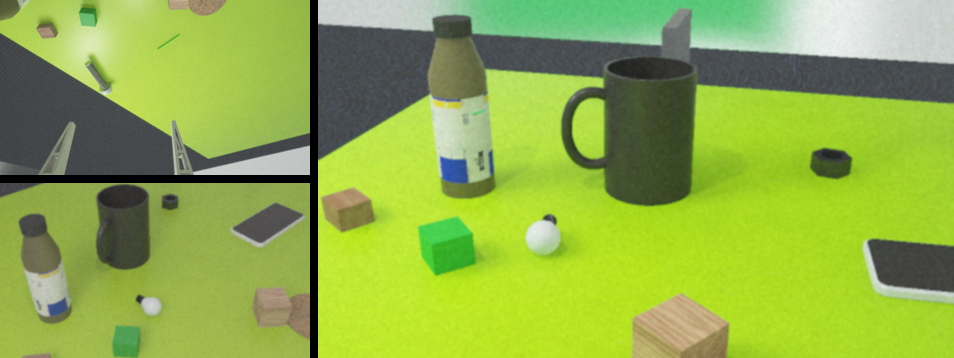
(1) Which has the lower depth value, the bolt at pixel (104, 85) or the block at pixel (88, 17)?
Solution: block
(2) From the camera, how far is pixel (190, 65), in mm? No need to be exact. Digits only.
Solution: 519
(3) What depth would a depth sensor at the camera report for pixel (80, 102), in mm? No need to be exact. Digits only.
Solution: 2142
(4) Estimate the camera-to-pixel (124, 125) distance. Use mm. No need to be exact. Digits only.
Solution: 2603
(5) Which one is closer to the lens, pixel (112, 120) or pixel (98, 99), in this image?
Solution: pixel (98, 99)
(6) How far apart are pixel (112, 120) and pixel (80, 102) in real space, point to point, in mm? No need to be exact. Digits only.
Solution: 545
